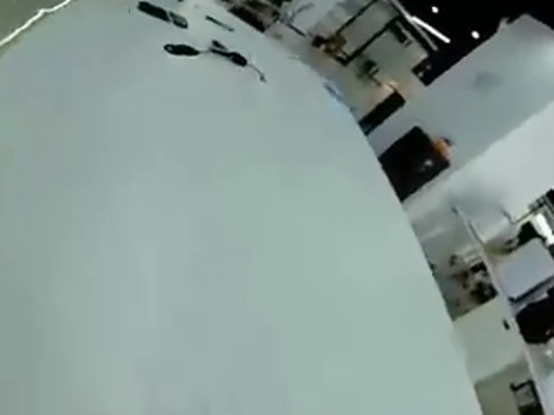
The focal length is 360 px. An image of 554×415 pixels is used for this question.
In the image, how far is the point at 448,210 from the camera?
2.782 metres

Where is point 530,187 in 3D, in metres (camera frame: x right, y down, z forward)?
(2.248, -0.289, 2.683)

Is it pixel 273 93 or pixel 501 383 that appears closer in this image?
pixel 273 93

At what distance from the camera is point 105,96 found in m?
0.518

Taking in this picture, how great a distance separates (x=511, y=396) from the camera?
3567mm

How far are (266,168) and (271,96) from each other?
0.405m

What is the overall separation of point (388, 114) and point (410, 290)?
3036mm

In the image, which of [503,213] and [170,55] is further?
[503,213]

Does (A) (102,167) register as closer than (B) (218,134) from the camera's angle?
Yes

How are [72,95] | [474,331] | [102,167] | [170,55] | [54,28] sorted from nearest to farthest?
[102,167], [72,95], [54,28], [170,55], [474,331]

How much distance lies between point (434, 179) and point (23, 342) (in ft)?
9.316

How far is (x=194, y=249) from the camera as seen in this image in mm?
442

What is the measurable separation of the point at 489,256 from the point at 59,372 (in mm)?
2687

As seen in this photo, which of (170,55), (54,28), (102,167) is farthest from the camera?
(170,55)

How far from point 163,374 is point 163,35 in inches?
32.46

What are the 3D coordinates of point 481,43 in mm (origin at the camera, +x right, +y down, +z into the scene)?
(1894, -1695, 2859)

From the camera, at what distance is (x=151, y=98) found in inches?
23.74

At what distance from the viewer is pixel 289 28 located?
6050mm

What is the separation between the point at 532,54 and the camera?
235.1cm

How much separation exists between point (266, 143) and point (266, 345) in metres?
0.481

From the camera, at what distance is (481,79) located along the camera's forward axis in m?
2.683

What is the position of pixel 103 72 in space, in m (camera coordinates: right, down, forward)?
(-0.301, -0.250, 0.558)

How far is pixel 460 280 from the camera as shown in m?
3.719
